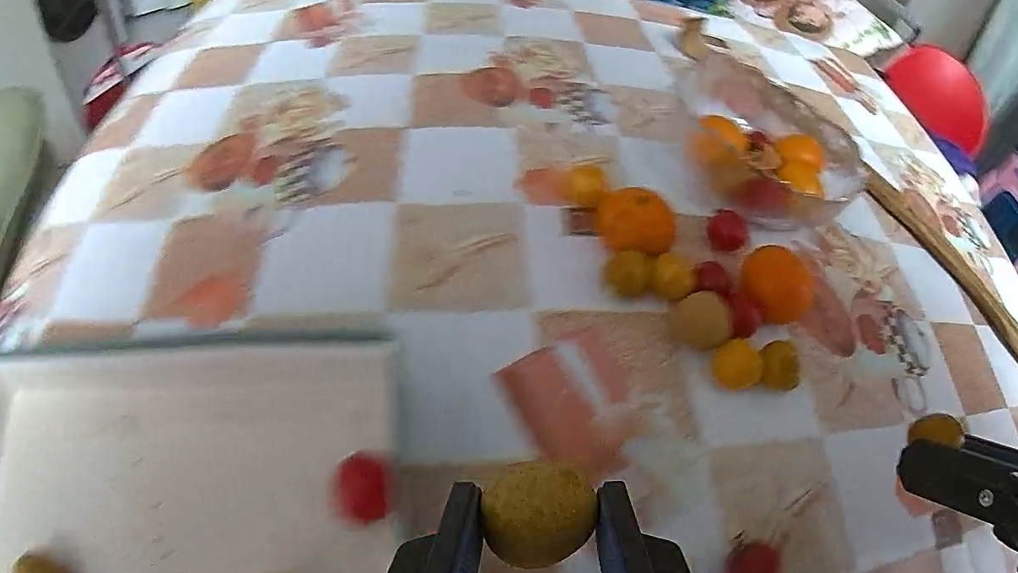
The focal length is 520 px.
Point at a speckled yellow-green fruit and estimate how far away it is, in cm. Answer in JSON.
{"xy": [541, 504], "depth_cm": 10.9}
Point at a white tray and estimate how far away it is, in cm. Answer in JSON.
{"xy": [176, 473], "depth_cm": 15.6}
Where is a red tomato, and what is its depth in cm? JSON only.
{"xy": [363, 478], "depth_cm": 15.4}
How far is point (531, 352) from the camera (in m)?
0.21
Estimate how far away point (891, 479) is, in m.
0.20
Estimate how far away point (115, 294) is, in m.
0.19
